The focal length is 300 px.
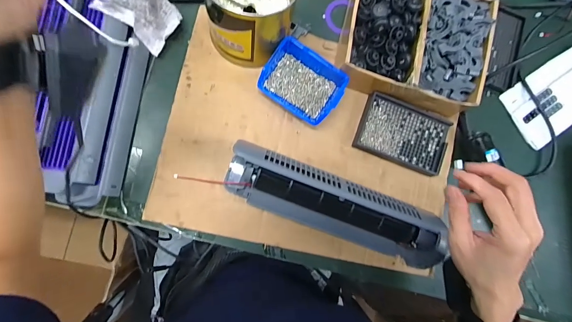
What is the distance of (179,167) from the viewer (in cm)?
43.0

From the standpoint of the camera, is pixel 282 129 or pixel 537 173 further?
pixel 537 173

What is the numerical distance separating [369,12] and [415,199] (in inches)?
11.15

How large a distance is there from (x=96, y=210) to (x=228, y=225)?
0.18 meters

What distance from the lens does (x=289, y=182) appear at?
392 millimetres

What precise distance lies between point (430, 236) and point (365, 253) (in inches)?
3.98

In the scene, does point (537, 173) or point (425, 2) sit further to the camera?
point (537, 173)

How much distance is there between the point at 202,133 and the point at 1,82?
251 millimetres

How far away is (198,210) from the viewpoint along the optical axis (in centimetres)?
43.0

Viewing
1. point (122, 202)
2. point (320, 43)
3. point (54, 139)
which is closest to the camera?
point (54, 139)

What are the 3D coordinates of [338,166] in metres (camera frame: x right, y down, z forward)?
(0.079, 0.008, 0.463)

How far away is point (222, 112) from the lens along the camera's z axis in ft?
1.47

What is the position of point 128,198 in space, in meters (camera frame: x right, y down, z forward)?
(-0.217, 0.052, 0.419)

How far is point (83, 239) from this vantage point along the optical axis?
39.78 inches

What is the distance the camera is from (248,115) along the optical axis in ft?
1.48

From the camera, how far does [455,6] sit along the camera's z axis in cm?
43.1

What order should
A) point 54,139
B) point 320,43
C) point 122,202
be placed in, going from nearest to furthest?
1. point 54,139
2. point 122,202
3. point 320,43

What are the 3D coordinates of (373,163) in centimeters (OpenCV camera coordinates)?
(13.8, 0.3, 47.7)

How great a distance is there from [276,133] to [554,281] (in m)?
0.52

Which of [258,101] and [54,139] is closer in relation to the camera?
[54,139]

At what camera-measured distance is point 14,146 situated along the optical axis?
229 millimetres

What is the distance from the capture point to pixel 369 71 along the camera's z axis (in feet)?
1.39

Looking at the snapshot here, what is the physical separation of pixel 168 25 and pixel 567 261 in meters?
0.74
